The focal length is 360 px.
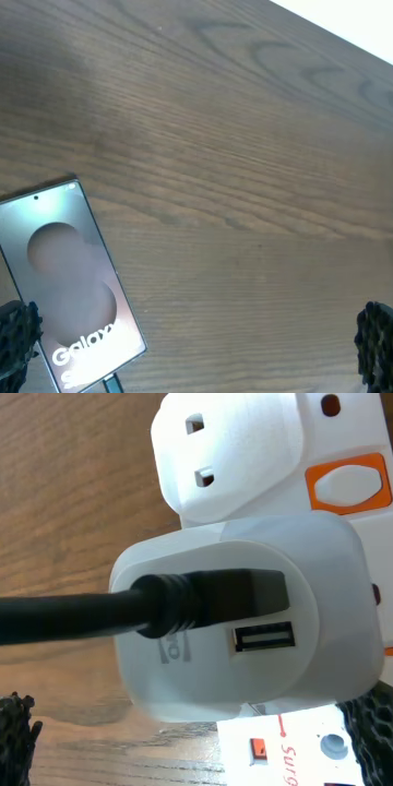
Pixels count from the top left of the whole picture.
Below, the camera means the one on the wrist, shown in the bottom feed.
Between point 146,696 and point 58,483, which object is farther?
point 58,483

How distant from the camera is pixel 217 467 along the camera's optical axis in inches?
4.31

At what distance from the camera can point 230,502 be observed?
4.33 inches

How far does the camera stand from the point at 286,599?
7.2cm

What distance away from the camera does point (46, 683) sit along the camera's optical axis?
0.610 ft

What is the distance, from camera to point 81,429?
169 mm

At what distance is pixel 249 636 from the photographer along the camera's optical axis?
7.9cm

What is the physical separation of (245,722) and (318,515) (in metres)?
0.07

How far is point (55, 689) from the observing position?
0.18 metres

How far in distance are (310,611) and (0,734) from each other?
0.235 feet

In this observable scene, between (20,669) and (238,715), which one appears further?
(20,669)

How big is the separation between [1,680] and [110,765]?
3.39 inches

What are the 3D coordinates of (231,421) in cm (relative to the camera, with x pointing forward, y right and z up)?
(10.6, 1.0, 5.0)

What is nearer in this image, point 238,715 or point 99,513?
point 238,715

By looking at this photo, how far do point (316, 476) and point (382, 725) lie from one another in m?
0.07

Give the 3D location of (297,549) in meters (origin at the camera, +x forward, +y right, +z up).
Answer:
(0.076, 0.021, 0.008)

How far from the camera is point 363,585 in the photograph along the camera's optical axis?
0.241 ft

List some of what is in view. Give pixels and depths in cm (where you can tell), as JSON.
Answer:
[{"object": "orange rocker switch", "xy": [351, 483], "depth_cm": 10.1}, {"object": "white USB adapter block", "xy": [243, 628]}]
